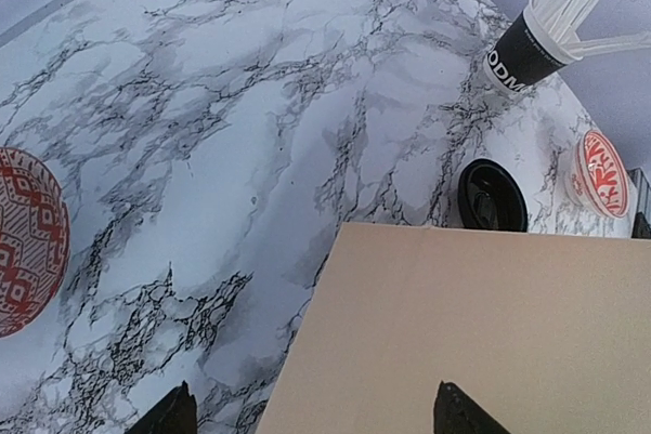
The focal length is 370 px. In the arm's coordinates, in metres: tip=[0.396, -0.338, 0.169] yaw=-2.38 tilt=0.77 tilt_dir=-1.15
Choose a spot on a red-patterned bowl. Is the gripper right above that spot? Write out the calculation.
Red-patterned bowl: at (12, 209)
Where the gripper would land: (245, 358)
Offset right in the image ~ -0.177 m
Offset up in the image ~ 0.090 m
Image right, in the arm's axes = (cos(yaw), sin(yaw)) = (cos(-2.38), sin(-2.38)) = (-0.724, -0.690)
Image up, in the arm's axes = (-sin(yaw), cos(yaw)) = (0.690, -0.724)
Move = offset right * image right + offset up * image up = -0.177 * (-0.724, -0.690) + 0.090 * (0.690, -0.724) = (0.190, 0.057) m
Goal = tip + move = (0.396, -0.338) + (0.190, 0.057) = (0.586, -0.281) m
Distance to move = sqrt(0.190**2 + 0.057**2) = 0.198 m
Lined up (within 0.02 m)? 0.198 >= 0.02, so no
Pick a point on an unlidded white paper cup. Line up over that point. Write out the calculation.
Unlidded white paper cup: at (526, 55)
Where the gripper would land: (245, 358)
Offset right in the image ~ 0.281 m
Offset up in the image ~ 0.289 m
Image right, in the arm's axes = (cos(yaw), sin(yaw)) = (cos(-2.38), sin(-2.38)) = (-0.724, -0.690)
Image up, in the arm's axes = (-sin(yaw), cos(yaw)) = (0.690, -0.724)
Move = offset right * image right + offset up * image up = 0.281 * (-0.724, -0.690) + 0.289 * (0.690, -0.724) = (-0.004, -0.403) m
Goal = tip + move = (0.396, -0.338) + (-0.004, -0.403) = (0.392, -0.741) m
Distance to move = sqrt((-0.004)**2 + (-0.403)**2) = 0.403 m
Lined up already (within 0.02 m)? 0.403 >= 0.02, so no
